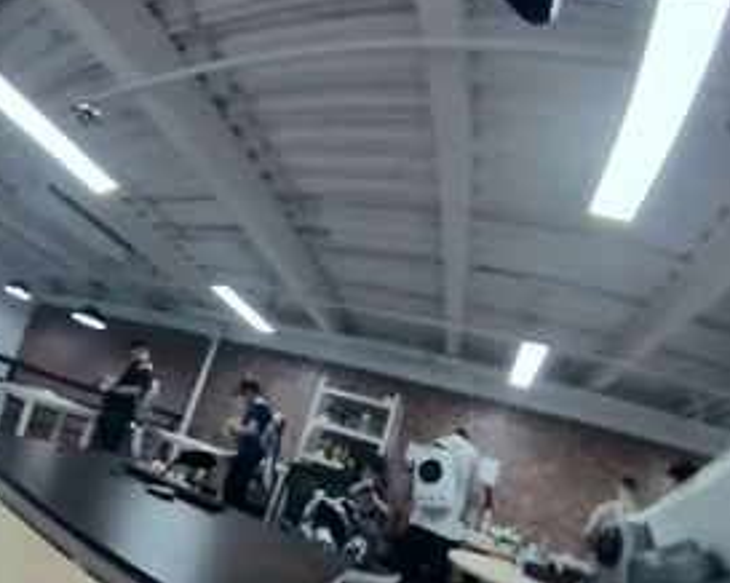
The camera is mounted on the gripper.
proximity winner pixel (367, 140) vs pixel (129, 68): Pixel (129, 68)
Euclidean distance pixel (367, 140) to pixel (359, 54): 0.59 m
pixel (359, 54) depth (from camera): 2.01 m
distance camera to pixel (145, 274): 4.63 m
depth at pixel (284, 268): 3.65 m
spatial distance pixel (129, 68) to pixel (637, 276): 3.46 m
